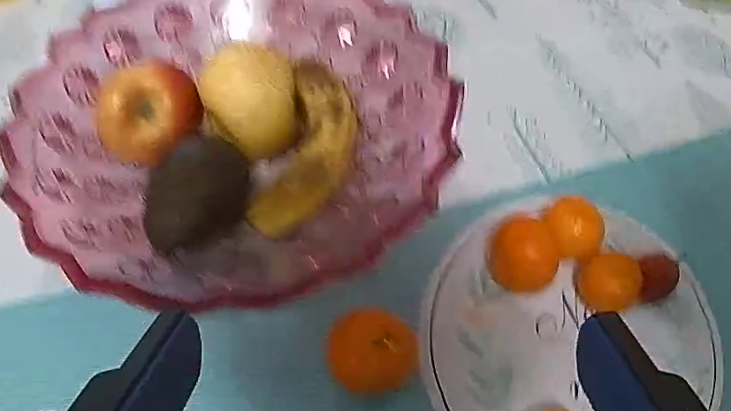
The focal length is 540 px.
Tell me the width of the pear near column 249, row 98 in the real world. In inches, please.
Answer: 2.2 in
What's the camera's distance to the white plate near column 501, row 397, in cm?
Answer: 27.5 cm
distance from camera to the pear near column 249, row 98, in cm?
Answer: 29.8 cm
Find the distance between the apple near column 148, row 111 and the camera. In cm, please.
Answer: 29.6 cm
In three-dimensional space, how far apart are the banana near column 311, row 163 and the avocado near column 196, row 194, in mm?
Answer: 70 mm
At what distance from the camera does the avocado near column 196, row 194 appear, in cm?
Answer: 26.7 cm
